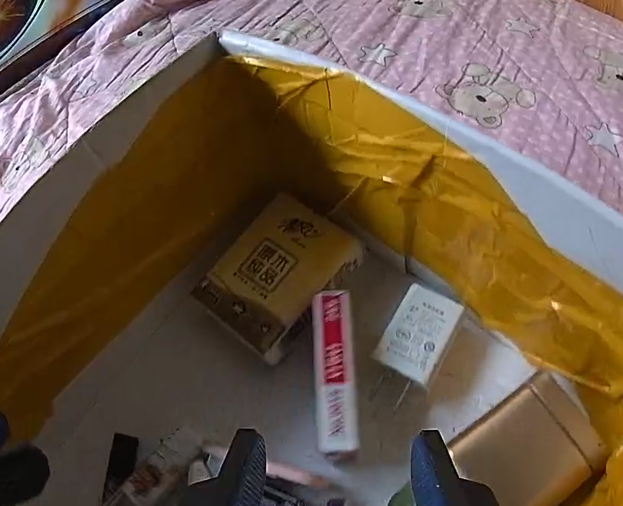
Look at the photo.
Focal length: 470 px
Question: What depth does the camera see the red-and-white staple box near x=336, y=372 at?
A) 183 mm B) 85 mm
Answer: A

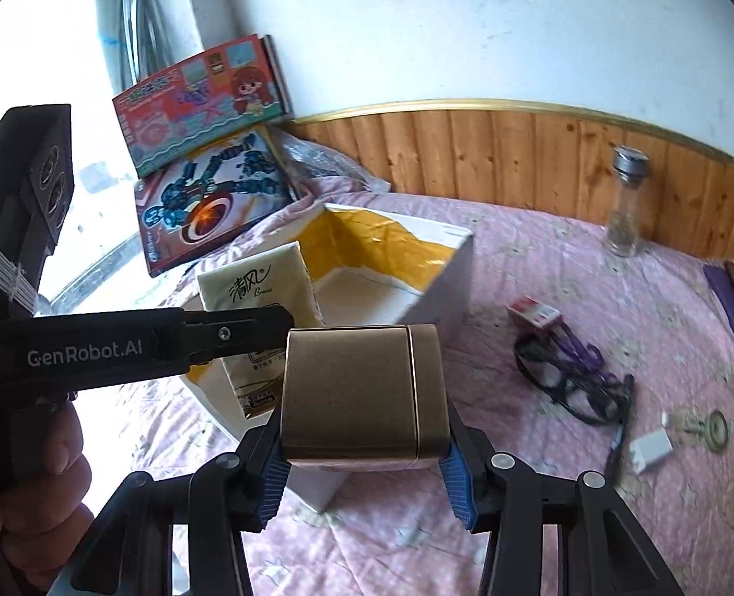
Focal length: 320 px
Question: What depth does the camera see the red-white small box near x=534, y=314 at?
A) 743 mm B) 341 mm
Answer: B

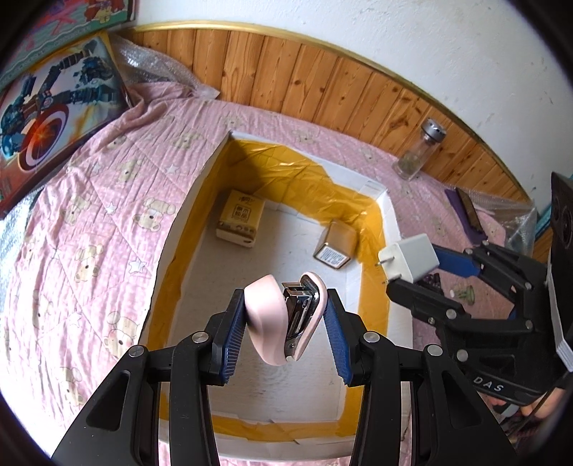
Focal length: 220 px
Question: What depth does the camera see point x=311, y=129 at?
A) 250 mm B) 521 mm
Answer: B

